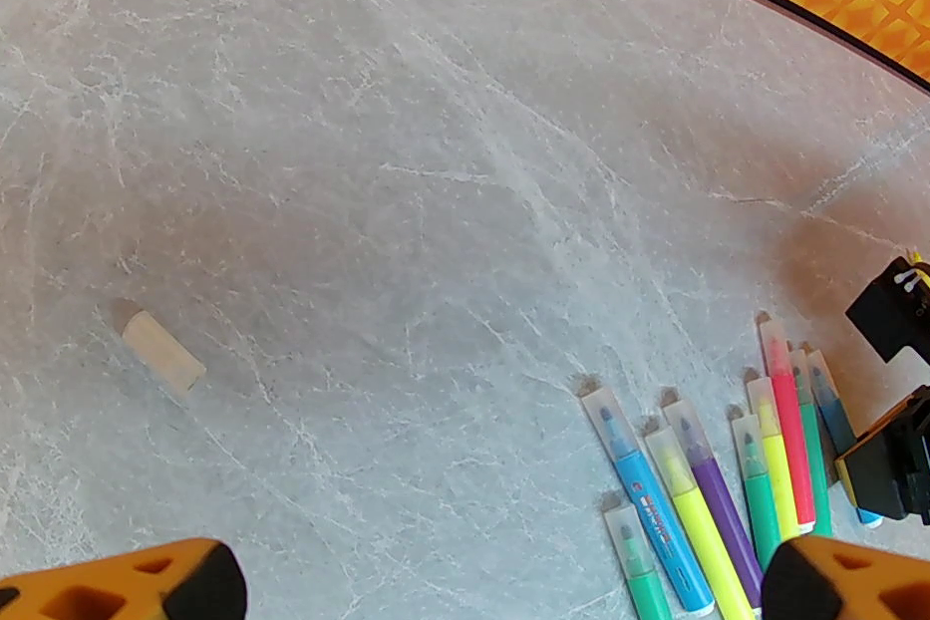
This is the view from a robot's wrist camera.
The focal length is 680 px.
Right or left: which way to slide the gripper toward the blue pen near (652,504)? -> right
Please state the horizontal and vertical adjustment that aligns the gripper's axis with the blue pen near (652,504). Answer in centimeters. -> right 9.1 / down 16.6
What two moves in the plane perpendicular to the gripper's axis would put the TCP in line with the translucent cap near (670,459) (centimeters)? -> right 10.5 / down 15.8
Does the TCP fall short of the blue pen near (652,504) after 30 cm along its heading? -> no
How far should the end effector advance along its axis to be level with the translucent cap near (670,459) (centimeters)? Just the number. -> 16.6
